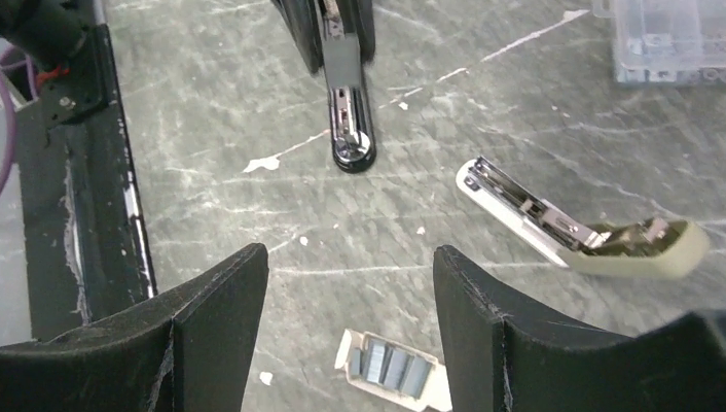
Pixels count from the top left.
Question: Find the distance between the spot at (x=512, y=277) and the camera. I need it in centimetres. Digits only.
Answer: 32.0

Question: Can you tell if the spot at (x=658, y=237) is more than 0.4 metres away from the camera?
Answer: no

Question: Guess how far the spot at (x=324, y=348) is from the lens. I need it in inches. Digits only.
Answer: 13.1

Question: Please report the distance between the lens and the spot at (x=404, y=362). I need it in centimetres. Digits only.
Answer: 31.2

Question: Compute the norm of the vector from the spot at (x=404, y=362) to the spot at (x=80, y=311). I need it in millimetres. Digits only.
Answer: 282

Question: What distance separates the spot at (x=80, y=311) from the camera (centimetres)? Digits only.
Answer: 38.4

